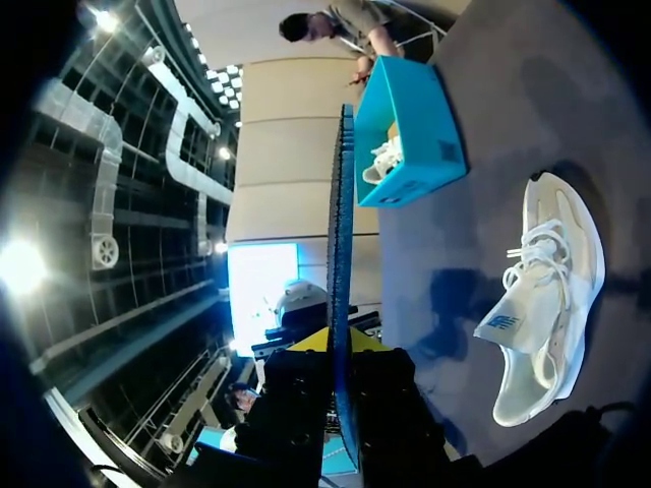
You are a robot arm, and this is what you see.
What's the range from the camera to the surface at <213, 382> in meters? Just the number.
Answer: 5.07
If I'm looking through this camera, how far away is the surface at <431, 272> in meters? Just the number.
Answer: 0.51
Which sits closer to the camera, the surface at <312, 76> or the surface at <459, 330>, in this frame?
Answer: surface at <459, 330>
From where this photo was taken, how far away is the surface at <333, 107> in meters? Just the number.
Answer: 2.07
